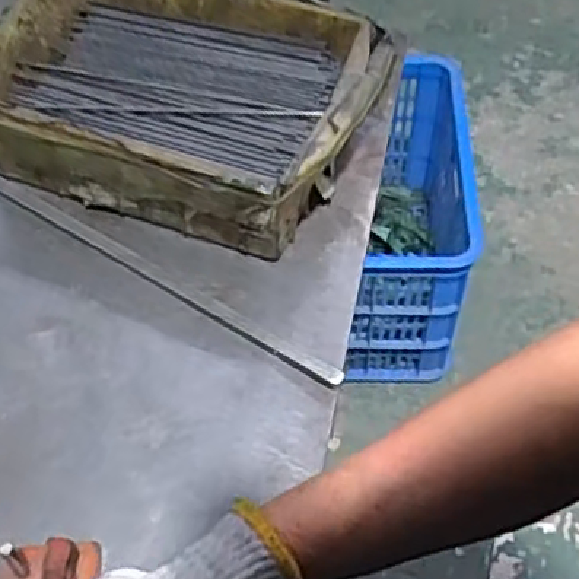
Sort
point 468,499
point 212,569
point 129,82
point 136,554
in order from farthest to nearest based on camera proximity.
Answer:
point 129,82
point 136,554
point 468,499
point 212,569

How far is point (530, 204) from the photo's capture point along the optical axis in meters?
1.491

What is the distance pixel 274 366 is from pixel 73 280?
143 millimetres

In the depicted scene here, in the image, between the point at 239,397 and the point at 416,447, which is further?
the point at 239,397

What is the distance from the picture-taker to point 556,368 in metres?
0.372

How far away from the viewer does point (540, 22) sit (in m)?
1.815

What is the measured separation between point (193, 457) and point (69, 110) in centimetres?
25.8

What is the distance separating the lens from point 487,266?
143.2 cm

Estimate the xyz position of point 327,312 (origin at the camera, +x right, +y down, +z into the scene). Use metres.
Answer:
(0.024, 0.015, 0.540)

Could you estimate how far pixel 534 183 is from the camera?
1.518 meters

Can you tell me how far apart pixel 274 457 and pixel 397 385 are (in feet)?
2.708

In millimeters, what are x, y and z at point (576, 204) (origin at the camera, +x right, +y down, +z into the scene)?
(506, -149, 1491)

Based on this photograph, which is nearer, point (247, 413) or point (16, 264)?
point (247, 413)

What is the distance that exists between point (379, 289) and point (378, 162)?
525mm

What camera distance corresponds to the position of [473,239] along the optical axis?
1073 millimetres

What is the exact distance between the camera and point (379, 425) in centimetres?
128.0

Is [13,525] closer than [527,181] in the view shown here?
Yes

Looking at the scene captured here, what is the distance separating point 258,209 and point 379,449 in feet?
0.624

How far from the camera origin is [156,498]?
0.474m

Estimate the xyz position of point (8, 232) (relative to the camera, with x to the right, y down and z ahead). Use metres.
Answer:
(-0.187, -0.038, 0.579)

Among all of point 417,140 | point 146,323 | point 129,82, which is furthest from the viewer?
point 417,140

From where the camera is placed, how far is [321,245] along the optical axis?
0.571 metres

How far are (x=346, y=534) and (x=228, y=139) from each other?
30.5 cm
